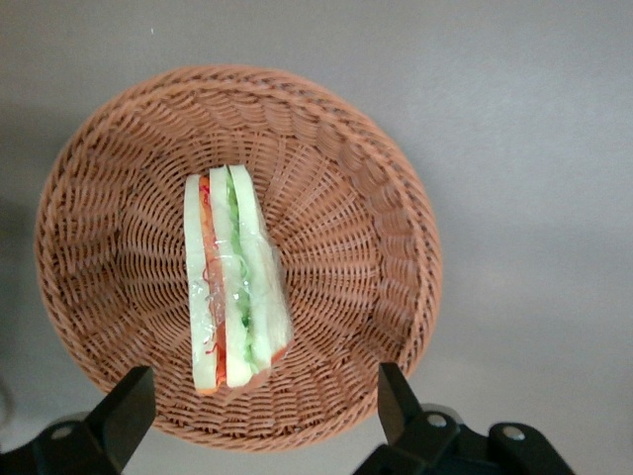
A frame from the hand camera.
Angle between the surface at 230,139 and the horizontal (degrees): 8
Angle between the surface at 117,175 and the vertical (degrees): 23
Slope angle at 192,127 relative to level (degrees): 56
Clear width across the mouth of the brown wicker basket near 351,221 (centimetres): 27.1
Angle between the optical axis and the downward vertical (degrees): 15
